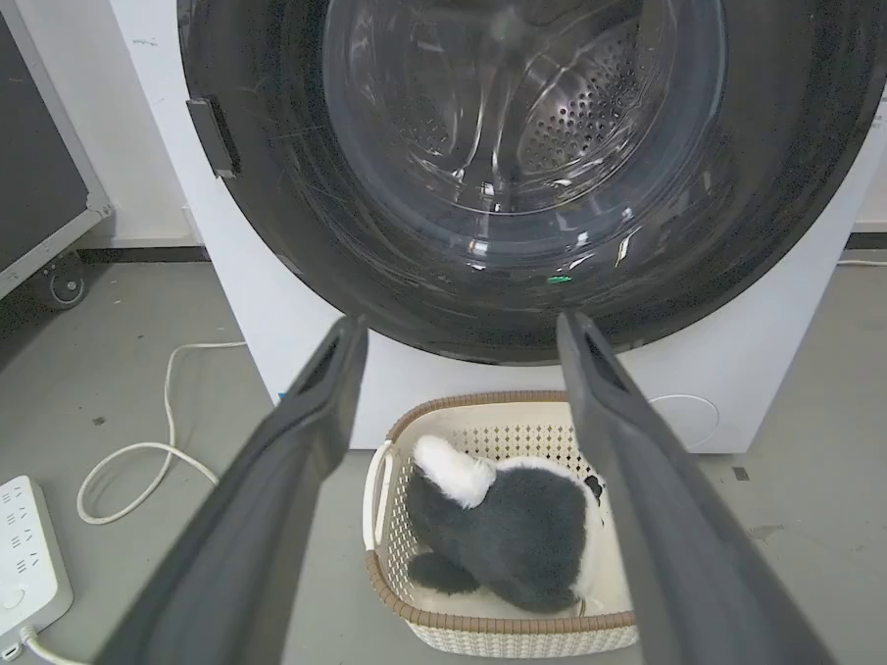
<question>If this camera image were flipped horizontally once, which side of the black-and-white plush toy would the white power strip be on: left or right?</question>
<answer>right</answer>
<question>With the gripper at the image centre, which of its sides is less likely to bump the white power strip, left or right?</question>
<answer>right</answer>
